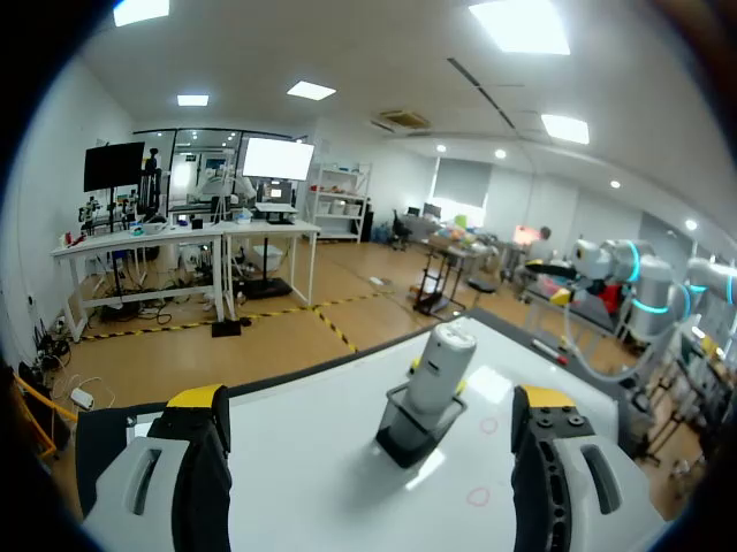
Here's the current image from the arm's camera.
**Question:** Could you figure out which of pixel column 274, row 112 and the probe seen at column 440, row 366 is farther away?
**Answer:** Pixel column 274, row 112.

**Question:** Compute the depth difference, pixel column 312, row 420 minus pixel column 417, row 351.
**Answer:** -0.22 m.

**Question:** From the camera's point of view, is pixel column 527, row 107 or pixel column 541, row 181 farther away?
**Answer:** Pixel column 541, row 181.

